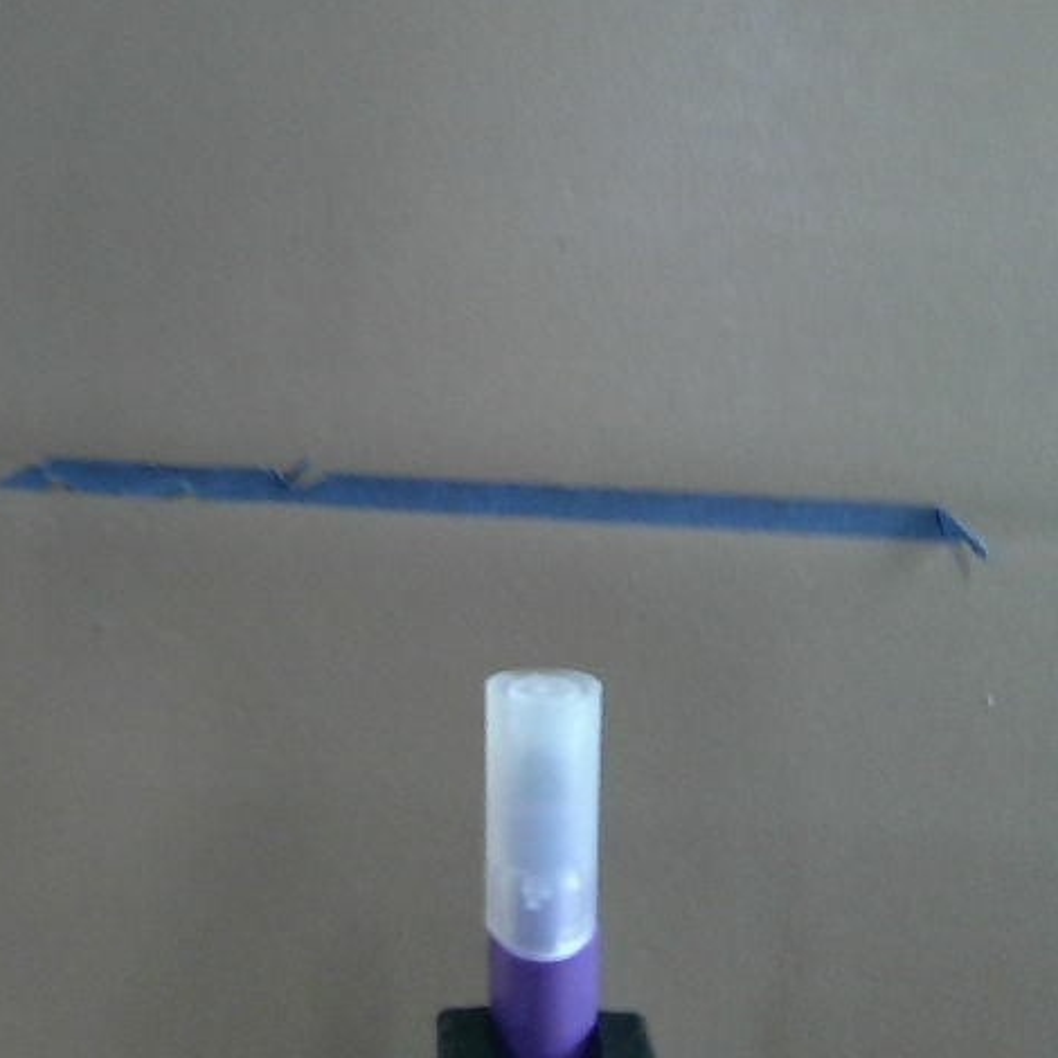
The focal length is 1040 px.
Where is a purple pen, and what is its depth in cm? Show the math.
Position in the image: (545, 714)
Endpoints: (487, 864), (595, 864)
Size in the image = 595 - 487 = 108 px
Physical size ≈ 1.5 cm
Distance = focal length · physical size / size in the image = 1040 · 1.5 / 108 = 14.4 cm
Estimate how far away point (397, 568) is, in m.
0.289
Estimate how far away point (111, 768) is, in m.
0.282
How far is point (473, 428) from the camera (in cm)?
29.5
